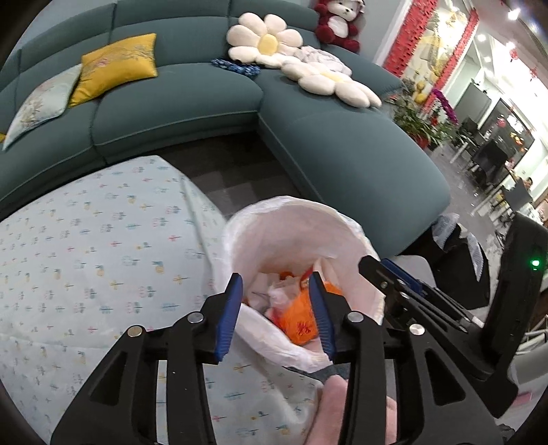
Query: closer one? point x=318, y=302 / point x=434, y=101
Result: point x=318, y=302
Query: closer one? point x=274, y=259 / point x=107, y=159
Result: point x=274, y=259
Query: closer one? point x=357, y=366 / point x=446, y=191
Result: point x=357, y=366
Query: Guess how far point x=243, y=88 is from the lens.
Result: 73.3 centimeters
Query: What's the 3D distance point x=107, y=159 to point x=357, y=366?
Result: 90.5 centimeters
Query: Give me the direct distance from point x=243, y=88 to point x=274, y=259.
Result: 69.9 centimeters
